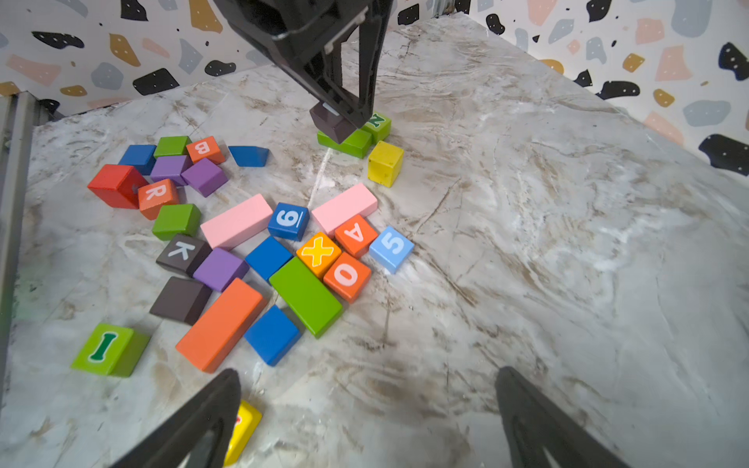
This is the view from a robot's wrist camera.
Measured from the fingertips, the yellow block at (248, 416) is 5 inches away.
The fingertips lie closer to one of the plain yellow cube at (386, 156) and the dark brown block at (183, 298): the dark brown block.
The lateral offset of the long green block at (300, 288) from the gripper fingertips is 2 inches left.
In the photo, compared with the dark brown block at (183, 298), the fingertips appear lower.
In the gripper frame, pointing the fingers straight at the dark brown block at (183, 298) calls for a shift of 6 inches left and 2 inches down.
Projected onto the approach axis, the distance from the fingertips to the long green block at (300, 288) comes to 4 inches.
